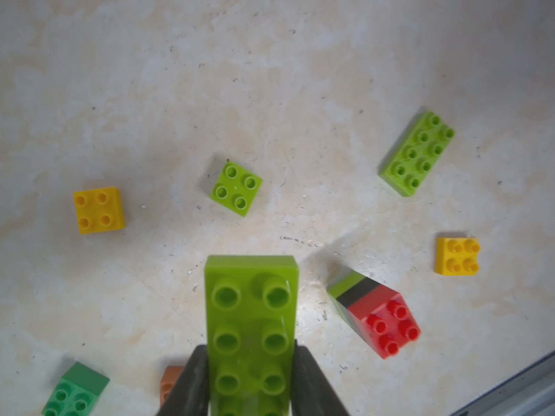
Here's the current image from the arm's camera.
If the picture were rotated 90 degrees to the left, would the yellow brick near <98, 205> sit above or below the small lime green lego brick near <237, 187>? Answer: below
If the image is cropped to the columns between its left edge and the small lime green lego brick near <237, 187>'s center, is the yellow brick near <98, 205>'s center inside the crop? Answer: yes
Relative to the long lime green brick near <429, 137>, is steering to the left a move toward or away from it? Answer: away from
